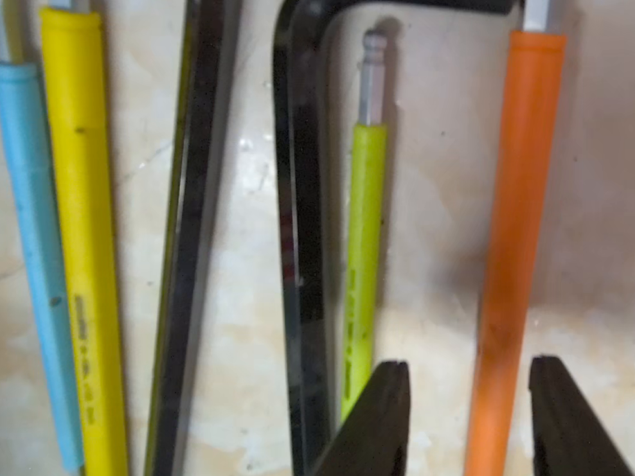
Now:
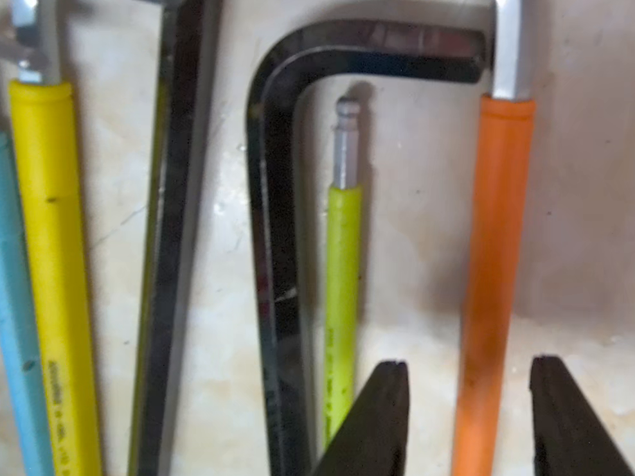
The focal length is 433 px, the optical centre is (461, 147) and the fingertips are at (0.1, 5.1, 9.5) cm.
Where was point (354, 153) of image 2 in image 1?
[380, 91]
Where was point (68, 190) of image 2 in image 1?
[96, 122]
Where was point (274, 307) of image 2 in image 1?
[297, 247]
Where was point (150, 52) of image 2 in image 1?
out of view
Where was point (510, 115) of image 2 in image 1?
[540, 48]
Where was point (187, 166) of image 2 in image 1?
[214, 98]
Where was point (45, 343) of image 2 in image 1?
[72, 277]
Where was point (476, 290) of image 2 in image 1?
[499, 238]
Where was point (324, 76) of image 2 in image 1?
[354, 4]
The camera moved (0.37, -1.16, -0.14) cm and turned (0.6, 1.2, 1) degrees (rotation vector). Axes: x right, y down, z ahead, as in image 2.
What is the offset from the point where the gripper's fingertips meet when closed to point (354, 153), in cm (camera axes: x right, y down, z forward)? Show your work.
Match in image 1: (380, 91)
Lens distortion: small
With the camera's turn undone = (380, 91) rotated by (-0.6, -1.2, -1) degrees = (370, 97)
Disparity in y = 97 - 153 = -56 px
Pixels from centre = 97 - 147 = -50 px
Depth = (focal length * move down - pixels from centre * move ahead) / disparity = (433 * (-1.16) - (-50) * (-0.14)) / (-56) = (-502.28 - 7) / (-56) = -509.28 / (-56) = 9.1 cm
Right of the camera = (x - centre x) * depth / focal length = (354 - 461) * 9.1 / 433 = -2.2 cm
Down from the camera = (y - centre y) * depth / focal length = (153 - 147) * 9.1 / 433 = 0.1 cm
Offset = (right, down, depth) - fingertips = (-2.2, 0.1, 9.1) - (0.1, 5.1, 9.5) = (-2.3, -5.0, -0.4) cm
If I closed now, would that point be between the fingertips? no
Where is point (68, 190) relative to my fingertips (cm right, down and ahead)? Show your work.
Match in image 1: (96, 122)
Lens distortion: small
With the camera's turn undone = (96, 122) rotated by (-0.6, -1.2, -1) degrees = (80, 133)
Disparity in y = 133 - 190 = -57 px
Pixels from centre = 133 - 147 = -14 px
Depth = (focal length * move down - pixels from centre * move ahead) / disparity = (433 * (-1.16) - (-14) * (-0.14)) / (-57) = (-502.28 - 1.96) / (-57) = -504.24 / (-57) = 8.8 cm
Right of the camera = (x - centre x) * depth / focal length = (68 - 461) * 8.8 / 433 = -8.0 cm
Down from the camera = (y - centre y) * depth / focal length = (190 - 147) * 8.8 / 433 = 0.9 cm
Offset = (right, down, depth) - fingertips = (-8.0, 0.9, 8.8) - (0.1, 5.1, 9.5) = (-8.1, -4.2, -0.7) cm
If I closed now, would that point be between the fingertips? no
